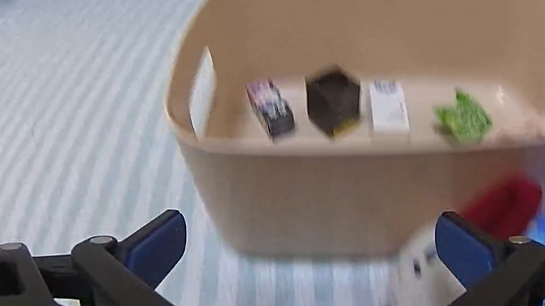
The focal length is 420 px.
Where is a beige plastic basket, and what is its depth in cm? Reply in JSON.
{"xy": [402, 194], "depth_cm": 20.3}
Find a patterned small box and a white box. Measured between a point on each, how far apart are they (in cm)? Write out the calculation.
Patterned small box: at (271, 107), depth ≈ 34.6 cm
White box: at (389, 106), depth ≈ 36.5 cm
Gap across the image ≈ 10.1 cm
Depth gap = 36.5 − 34.6 = 1.9 cm
Distance = √(gap across the image² + depth gap²) = √(10.1² + 1.9²) = 10.3 cm
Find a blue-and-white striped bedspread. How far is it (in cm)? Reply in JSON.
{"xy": [31, 97], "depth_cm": 39.7}
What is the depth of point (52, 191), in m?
0.303
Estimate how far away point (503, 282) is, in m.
0.076
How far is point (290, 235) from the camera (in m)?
0.238
